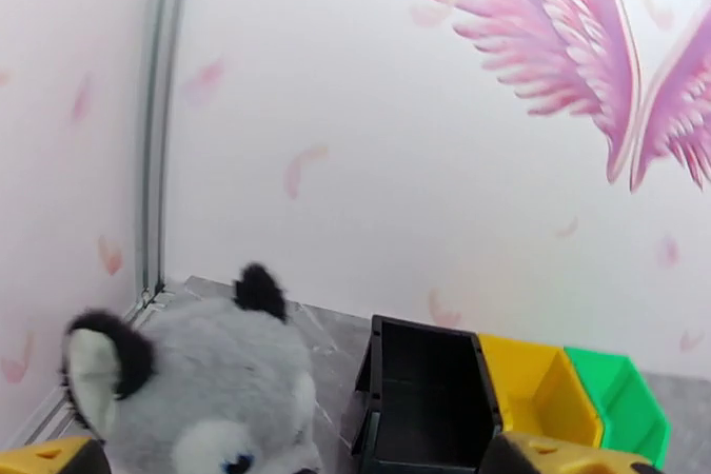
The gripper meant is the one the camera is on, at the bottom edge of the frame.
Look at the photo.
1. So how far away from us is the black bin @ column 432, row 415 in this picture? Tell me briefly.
43.3cm.
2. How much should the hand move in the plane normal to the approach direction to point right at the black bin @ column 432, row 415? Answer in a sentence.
It's 14.2cm to the right and 27.5cm down in the gripper's frame.
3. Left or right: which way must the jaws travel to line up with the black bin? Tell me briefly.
The black bin? right.
